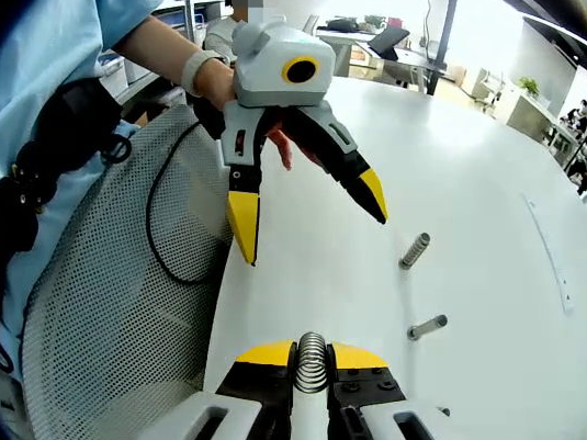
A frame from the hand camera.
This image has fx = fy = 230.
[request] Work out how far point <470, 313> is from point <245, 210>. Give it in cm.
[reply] 27.5cm
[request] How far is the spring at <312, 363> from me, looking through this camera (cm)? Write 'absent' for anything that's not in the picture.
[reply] 9.0cm
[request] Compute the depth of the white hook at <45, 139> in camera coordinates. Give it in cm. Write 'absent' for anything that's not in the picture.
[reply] absent
